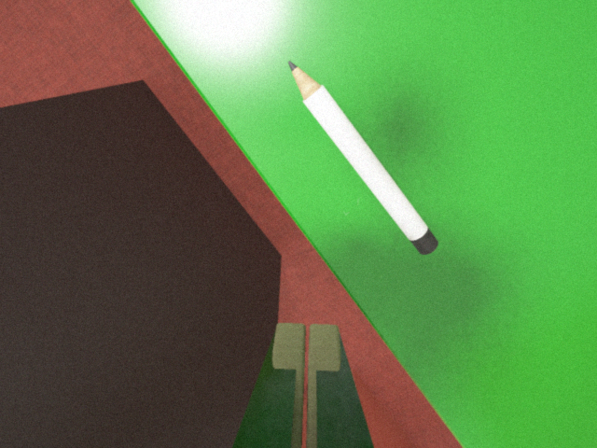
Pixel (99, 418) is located 42 centimetres from the end effector's fingertips.
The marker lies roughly 13 centimetres from the fingertips.
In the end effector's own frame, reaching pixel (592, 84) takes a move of 14 centimetres to the right, 5 centimetres up and 14 centimetres forward.
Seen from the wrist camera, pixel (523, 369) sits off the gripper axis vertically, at 13 centimetres down.
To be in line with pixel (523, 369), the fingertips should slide 15 centimetres to the right.
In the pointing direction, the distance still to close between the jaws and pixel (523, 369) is 15 centimetres.
